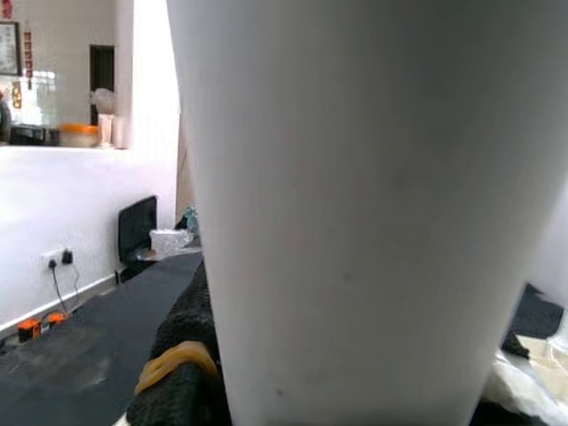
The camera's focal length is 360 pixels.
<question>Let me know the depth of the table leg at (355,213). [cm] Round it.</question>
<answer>Around 5 cm</answer>
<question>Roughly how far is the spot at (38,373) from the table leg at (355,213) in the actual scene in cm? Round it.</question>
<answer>Around 45 cm</answer>
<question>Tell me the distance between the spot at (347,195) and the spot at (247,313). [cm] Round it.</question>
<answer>Around 3 cm</answer>
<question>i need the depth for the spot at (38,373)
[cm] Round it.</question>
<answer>Around 36 cm</answer>
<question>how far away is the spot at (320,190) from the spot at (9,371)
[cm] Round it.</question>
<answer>Around 46 cm</answer>
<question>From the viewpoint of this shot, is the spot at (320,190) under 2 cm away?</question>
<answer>No</answer>
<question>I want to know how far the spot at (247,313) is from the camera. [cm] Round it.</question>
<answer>Around 6 cm</answer>
